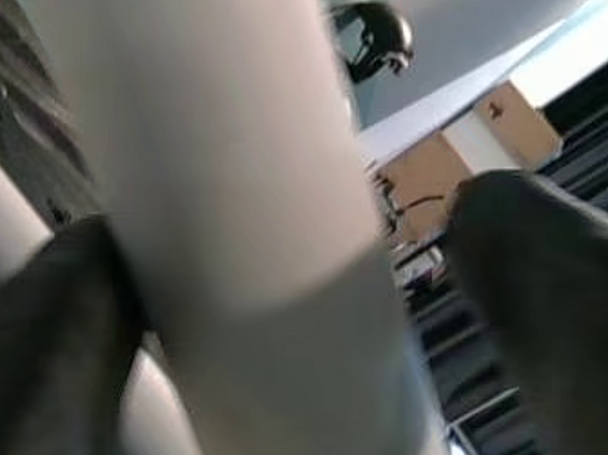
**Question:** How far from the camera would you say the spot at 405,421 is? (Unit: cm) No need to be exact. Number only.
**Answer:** 9

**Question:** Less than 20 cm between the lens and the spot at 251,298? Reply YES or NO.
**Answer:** YES

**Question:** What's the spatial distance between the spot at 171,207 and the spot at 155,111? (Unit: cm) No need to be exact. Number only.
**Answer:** 1

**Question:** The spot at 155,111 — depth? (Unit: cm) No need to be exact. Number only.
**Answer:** 8

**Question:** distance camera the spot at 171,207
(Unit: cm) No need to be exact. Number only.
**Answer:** 8

